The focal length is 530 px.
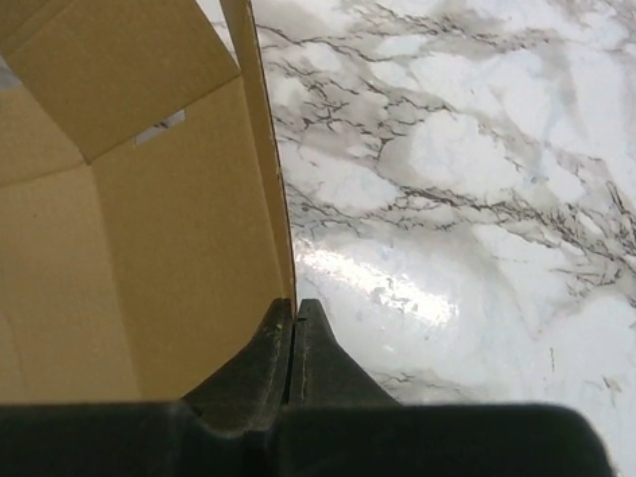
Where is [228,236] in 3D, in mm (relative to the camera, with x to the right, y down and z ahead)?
(-33, -1, 194)

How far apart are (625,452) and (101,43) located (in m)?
0.336

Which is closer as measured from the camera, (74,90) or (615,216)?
(74,90)

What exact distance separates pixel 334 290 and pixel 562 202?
140 millimetres

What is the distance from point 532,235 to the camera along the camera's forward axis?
0.292 m

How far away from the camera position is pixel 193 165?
0.665 ft

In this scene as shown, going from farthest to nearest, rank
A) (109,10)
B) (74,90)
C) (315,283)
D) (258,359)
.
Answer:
(315,283) → (74,90) → (109,10) → (258,359)

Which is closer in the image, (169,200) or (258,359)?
(258,359)

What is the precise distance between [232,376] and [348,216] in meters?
0.187

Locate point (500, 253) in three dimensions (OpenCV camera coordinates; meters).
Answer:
(0.100, 0.008, 0.288)

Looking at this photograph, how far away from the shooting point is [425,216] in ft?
0.920

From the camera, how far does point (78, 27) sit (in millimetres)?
194

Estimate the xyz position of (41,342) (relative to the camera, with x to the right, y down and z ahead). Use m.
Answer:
(-0.117, 0.044, 0.222)

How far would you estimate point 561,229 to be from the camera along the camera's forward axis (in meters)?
0.296

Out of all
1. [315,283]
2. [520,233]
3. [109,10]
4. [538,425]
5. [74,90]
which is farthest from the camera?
[520,233]

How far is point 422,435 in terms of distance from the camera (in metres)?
0.033

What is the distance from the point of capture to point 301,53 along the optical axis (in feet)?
0.891

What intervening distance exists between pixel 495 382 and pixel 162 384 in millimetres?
173

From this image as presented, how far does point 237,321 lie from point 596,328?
0.705 feet

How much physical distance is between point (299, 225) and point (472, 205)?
9.5 cm

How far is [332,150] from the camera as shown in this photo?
0.893 feet

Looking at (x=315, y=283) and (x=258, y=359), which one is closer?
(x=258, y=359)

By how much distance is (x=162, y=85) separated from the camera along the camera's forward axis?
7.87 inches
